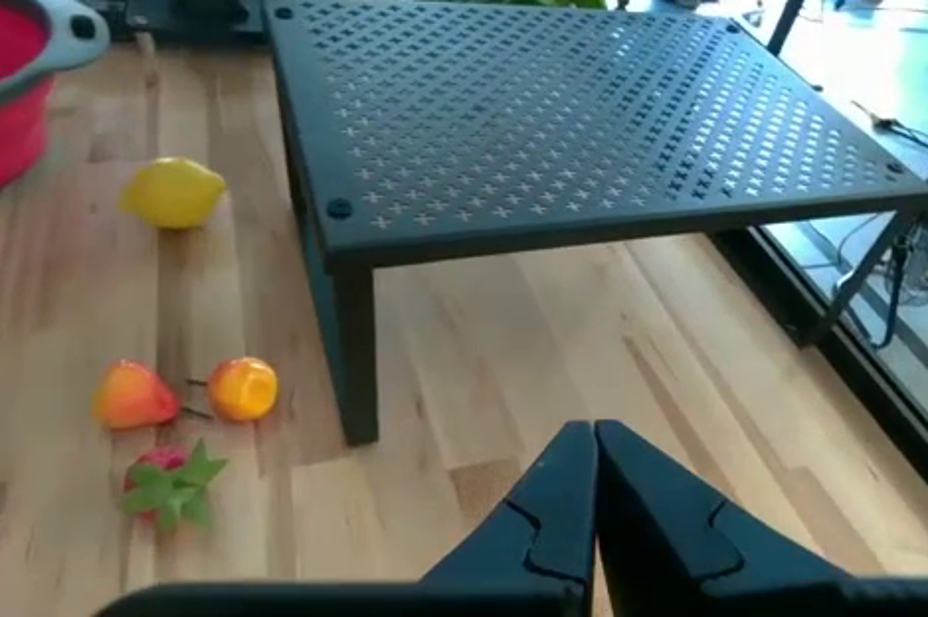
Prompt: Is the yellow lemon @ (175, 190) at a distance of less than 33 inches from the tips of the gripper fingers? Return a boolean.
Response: True

